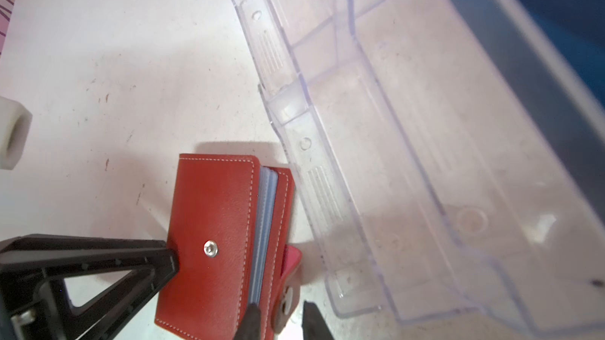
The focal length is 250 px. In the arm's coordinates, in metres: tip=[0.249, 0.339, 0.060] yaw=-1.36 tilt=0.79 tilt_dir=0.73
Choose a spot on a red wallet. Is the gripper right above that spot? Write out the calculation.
Red wallet: at (203, 298)
Spot straight below the gripper: (316, 289)
Error right in the image ≈ -0.062 m
Error up in the image ≈ -0.006 m
Image right, in the arm's axes = (cos(yaw), sin(yaw)) = (cos(-1.36), sin(-1.36)) = (0.209, -0.978)
Image up, in the arm's axes = (-sin(yaw), cos(yaw)) = (0.978, 0.209)
Move = error right × image right + error up × image up = -0.062 × (0.209, -0.978) + (-0.006) × (0.978, 0.209) = (-0.019, 0.059) m
Goal = tip + move = (0.249, 0.339) + (-0.019, 0.059) = (0.230, 0.398) m
Distance to move = √((-0.019)² + 0.059²) = 0.062 m
Lined up (within 0.02 m)? 0.062 ≥ 0.02, so no
